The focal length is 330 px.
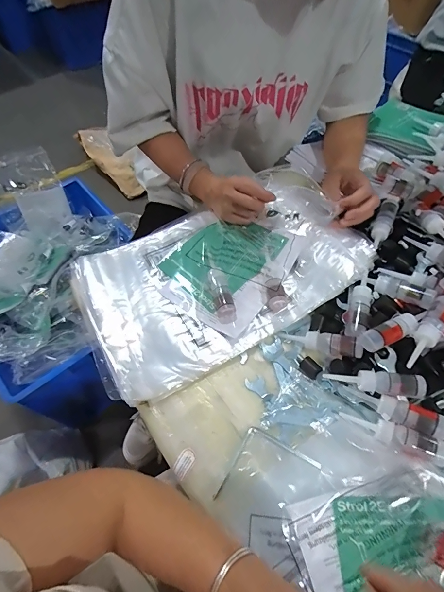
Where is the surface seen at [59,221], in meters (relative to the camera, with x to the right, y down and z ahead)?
(-0.546, -0.250, 1.107)

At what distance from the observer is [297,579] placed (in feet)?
1.059

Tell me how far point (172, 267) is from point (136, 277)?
0.057m

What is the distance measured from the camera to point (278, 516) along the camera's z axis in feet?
1.146

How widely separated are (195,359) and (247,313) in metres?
0.097

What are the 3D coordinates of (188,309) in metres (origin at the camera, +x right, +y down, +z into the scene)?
(-0.048, 0.019, 0.474)

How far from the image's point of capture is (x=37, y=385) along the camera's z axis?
0.760 m

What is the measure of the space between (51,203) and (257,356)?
95.1 centimetres

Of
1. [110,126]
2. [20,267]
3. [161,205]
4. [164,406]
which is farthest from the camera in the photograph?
[20,267]

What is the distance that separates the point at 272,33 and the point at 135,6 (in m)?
0.200

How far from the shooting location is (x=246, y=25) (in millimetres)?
488

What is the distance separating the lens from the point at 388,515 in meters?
0.338

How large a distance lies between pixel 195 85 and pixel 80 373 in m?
0.680

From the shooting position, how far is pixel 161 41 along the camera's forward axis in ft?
1.591

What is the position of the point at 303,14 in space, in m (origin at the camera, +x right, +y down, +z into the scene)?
(0.122, -0.420, 0.494)

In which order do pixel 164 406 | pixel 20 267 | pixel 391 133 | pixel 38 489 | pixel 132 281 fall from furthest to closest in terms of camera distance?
pixel 20 267
pixel 391 133
pixel 132 281
pixel 164 406
pixel 38 489

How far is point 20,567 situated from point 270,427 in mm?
261

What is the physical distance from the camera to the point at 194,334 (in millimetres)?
453

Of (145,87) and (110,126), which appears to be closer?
(145,87)

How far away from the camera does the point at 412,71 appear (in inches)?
51.36

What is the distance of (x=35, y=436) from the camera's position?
1059 mm

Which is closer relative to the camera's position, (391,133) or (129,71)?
(129,71)
